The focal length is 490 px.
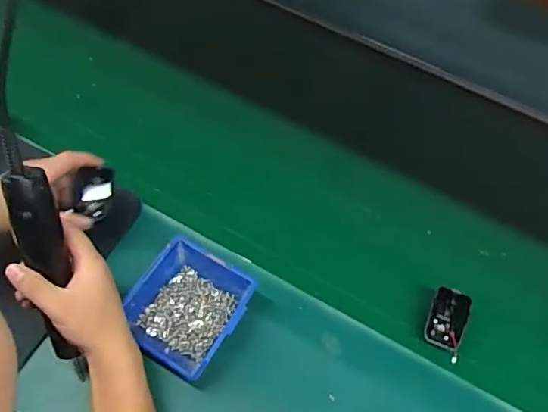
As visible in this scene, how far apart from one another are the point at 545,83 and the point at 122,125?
735mm

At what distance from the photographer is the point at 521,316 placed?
24.78 inches

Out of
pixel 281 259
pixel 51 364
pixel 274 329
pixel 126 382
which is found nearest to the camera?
pixel 126 382

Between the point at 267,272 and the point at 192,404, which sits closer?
the point at 192,404

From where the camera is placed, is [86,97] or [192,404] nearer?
[192,404]

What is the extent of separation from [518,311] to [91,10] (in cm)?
93.9

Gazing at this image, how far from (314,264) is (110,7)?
0.70 m

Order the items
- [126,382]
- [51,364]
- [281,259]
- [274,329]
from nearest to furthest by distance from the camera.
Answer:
[126,382] < [51,364] < [274,329] < [281,259]

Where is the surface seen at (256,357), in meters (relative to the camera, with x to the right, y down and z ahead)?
(-0.021, 0.175, 0.562)

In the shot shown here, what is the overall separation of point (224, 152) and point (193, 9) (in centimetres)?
40.0

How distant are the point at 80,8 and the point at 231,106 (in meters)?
0.45

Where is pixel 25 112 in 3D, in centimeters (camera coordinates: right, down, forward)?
(-36.1, -13.6, 70.6)

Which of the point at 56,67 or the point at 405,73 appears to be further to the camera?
the point at 405,73

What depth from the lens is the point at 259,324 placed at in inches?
22.78

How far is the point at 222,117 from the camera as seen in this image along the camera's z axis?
30.45 inches

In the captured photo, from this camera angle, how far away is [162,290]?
57.1 centimetres

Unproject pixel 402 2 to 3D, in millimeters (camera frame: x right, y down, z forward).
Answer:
(257, -407, 975)

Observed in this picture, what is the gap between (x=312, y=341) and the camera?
0.58 m

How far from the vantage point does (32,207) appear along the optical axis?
421 millimetres

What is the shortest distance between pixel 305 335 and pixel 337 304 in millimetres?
60

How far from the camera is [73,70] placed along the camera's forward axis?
769mm

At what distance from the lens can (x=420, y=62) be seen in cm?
90.1

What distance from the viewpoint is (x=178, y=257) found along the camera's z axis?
0.57 metres
